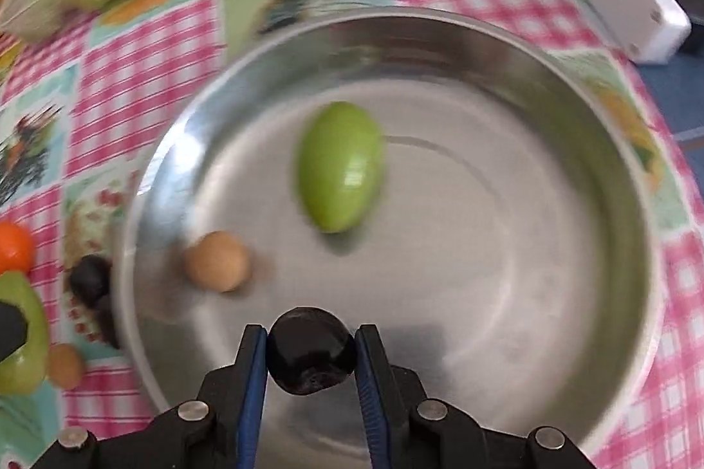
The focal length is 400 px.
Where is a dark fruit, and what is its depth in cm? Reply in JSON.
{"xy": [309, 349], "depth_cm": 11.0}
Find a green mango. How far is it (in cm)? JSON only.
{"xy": [342, 152], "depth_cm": 15.3}
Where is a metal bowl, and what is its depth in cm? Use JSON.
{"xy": [502, 259], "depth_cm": 15.9}
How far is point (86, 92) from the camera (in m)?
0.256
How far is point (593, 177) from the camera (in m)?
0.142
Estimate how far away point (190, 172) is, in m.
0.189
